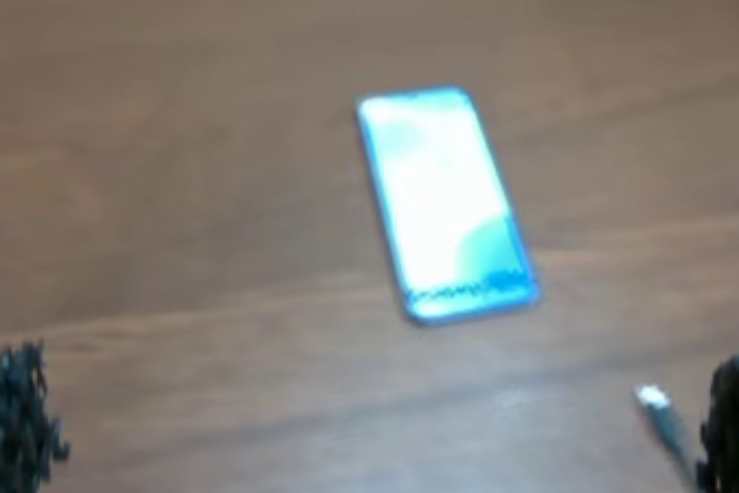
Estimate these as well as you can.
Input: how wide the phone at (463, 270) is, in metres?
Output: 0.078 metres
